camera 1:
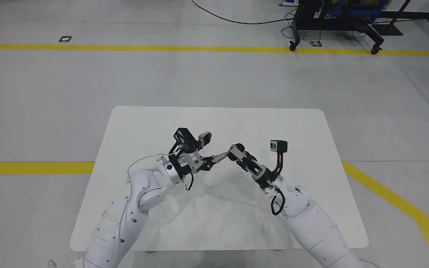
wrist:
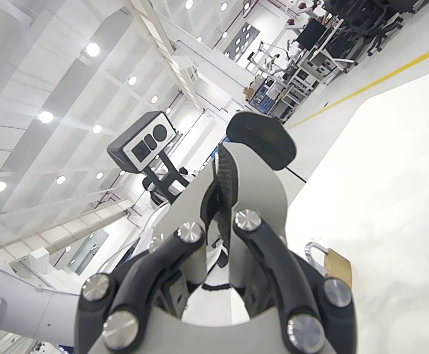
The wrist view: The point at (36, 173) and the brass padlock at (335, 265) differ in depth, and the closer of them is the brass padlock at (335, 265).
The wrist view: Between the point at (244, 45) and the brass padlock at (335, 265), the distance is 7.68 meters.
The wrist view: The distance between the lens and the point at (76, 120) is 4.78 meters.
